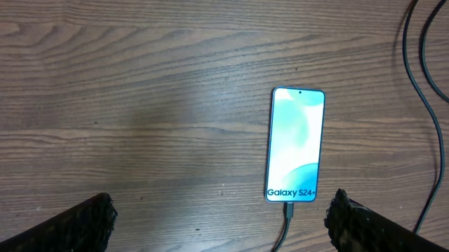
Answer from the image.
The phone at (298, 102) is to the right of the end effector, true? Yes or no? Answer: Yes
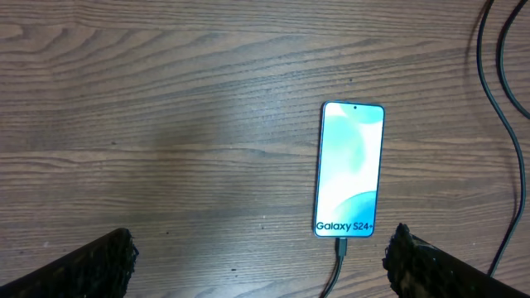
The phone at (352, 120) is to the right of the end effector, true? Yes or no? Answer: Yes
